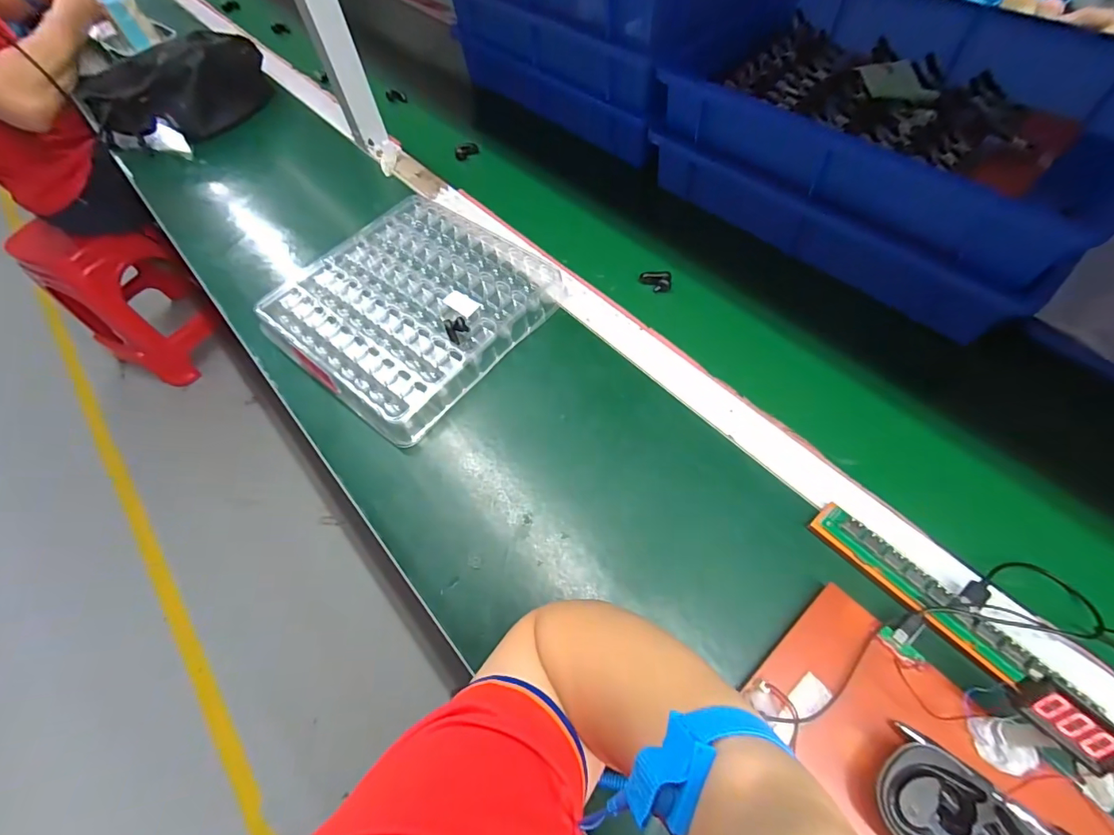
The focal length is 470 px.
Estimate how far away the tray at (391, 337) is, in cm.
54.6
